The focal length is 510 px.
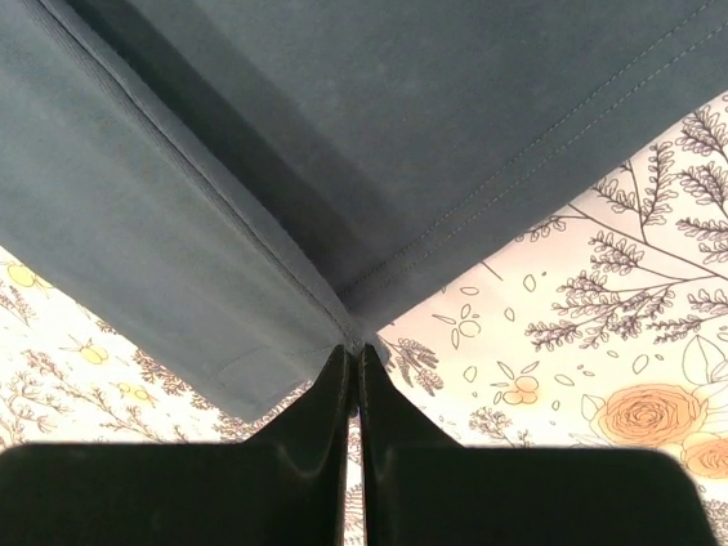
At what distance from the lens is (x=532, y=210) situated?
15.9 cm

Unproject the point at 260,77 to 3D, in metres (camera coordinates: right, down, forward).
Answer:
(-0.030, -0.057, 0.149)

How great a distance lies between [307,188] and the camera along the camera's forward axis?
16.8 centimetres

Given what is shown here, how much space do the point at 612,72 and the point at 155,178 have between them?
142 mm

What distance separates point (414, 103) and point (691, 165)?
0.08 m

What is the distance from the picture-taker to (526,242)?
0.550 ft

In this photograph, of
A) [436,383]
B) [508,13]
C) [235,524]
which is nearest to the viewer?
[235,524]

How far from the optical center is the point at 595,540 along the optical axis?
30 millimetres

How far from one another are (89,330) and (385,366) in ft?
0.44

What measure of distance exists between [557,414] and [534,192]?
10.4 cm

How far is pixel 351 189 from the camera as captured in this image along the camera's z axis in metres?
0.17

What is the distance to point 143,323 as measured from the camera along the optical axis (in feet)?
0.70

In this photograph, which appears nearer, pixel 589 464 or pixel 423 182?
pixel 589 464

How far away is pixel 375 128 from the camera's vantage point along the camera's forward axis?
0.15 m

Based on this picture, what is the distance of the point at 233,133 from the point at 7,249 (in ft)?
0.39

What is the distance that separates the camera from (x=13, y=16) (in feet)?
0.48

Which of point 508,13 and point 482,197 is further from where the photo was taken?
point 482,197

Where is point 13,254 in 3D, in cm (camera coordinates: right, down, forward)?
(-14.4, -0.8, 20.5)

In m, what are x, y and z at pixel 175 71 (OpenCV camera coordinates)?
(-0.056, -0.060, 0.152)

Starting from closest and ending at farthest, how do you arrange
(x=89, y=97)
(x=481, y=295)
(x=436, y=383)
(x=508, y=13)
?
(x=508, y=13) → (x=89, y=97) → (x=481, y=295) → (x=436, y=383)

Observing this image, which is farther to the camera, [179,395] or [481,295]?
[179,395]

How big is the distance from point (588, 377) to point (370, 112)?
131 mm

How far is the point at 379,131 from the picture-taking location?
0.503 ft
